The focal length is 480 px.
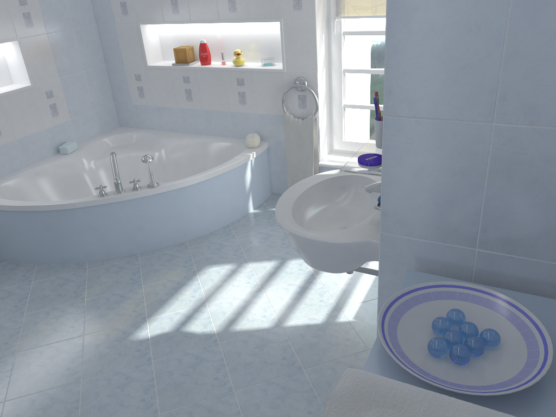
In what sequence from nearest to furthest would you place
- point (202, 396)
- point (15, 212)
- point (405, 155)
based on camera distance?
point (405, 155)
point (202, 396)
point (15, 212)

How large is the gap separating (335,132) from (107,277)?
1.93 meters

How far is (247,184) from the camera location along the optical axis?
359 cm

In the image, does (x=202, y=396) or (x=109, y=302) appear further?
(x=109, y=302)

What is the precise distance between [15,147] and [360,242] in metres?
2.98

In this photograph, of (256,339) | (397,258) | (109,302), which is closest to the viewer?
(397,258)

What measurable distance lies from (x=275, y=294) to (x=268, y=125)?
146 centimetres

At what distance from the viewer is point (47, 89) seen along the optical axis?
3.70 m

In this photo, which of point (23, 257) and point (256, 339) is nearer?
point (256, 339)

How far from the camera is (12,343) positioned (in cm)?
255

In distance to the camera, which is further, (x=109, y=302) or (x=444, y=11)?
(x=109, y=302)

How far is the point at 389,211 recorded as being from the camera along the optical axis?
130cm

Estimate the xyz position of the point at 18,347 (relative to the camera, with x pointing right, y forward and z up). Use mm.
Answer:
(-1354, 2515, -725)

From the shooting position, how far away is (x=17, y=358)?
96.0 inches

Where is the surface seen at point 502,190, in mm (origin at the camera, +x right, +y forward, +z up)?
(532, 1140, 43)

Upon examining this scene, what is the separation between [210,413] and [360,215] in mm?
1058

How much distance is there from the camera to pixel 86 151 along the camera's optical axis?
3928 mm

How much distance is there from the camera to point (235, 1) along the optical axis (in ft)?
11.1

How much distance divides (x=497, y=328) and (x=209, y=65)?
10.5ft

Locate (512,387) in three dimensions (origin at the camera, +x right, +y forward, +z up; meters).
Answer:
(0.43, 0.88, -0.33)

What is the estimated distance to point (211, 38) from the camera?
3.81 meters

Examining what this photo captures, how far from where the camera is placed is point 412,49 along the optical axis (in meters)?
1.09

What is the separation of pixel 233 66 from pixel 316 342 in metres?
2.22
